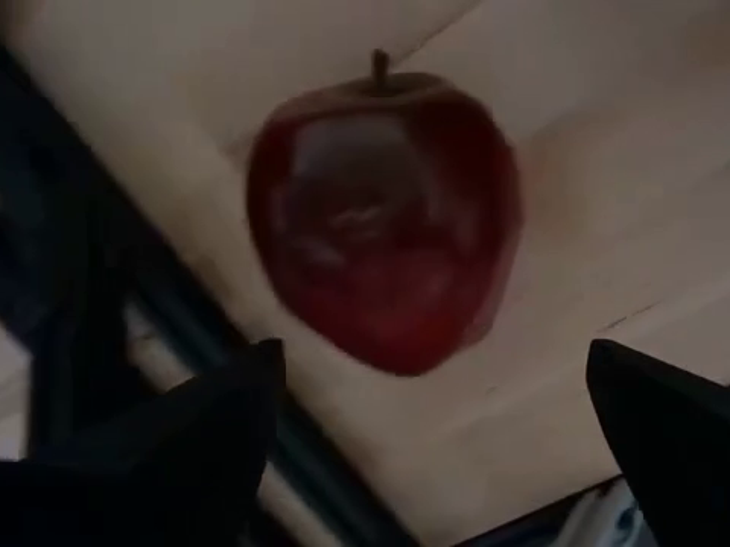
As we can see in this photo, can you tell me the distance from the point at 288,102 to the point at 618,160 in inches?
4.82

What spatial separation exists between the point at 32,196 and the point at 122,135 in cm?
3.9

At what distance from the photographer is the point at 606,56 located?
16.1cm

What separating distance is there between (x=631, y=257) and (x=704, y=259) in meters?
0.027

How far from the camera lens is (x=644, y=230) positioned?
0.584 ft

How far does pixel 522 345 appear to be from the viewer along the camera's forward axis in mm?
202

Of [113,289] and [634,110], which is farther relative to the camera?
[113,289]

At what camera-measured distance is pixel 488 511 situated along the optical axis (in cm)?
23.3

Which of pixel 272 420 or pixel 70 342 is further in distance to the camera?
pixel 70 342

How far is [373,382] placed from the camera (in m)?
0.219

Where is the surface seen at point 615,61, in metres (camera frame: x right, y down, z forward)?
(0.085, -0.072, 0.161)

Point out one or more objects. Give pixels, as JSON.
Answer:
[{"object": "red apple", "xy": [384, 228]}]

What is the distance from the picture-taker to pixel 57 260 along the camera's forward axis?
7.46 inches

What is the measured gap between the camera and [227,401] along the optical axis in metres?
0.079

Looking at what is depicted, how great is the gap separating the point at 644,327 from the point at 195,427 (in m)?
0.182

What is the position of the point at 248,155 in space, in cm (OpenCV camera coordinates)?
(-4.4, -4.5, 19.4)

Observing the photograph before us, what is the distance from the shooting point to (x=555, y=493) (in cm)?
22.4

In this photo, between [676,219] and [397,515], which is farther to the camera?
[397,515]
